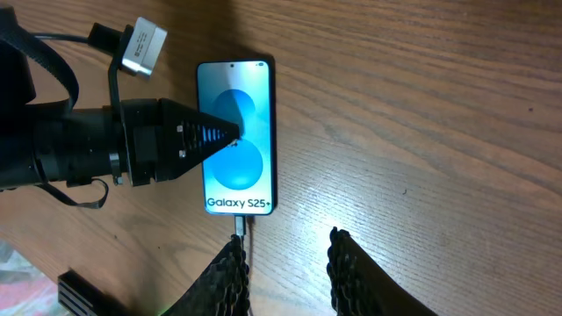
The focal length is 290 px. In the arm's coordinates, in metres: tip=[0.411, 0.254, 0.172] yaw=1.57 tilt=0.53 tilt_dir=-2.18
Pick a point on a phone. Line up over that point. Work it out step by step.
Phone: pixel (234, 82)
Going straight down, the gripper lands at: (365, 173)
Offset right in the picture: about -0.123 m
Offset up in the picture: about 0.081 m
Picture right, in the arm's axes = (cos(yaw), sin(yaw)) = (cos(1.57), sin(1.57)) = (0.001, 1.000)
Picture up, in the arm's axes = (-sin(yaw), cos(yaw)) = (-1.000, 0.001)
Move = offset right * picture right + offset up * picture up = -0.123 * (0.001, 1.000) + 0.081 * (-1.000, 0.001) = (-0.081, -0.123) m
Goal = tip + move = (0.411, 0.254) + (-0.081, -0.123) = (0.330, 0.131) m
Length of the move = sqrt((-0.081)^2 + (-0.123)^2) = 0.147 m
Lined up to begin with (within 0.02 m)? 0.147 >= 0.02, so no
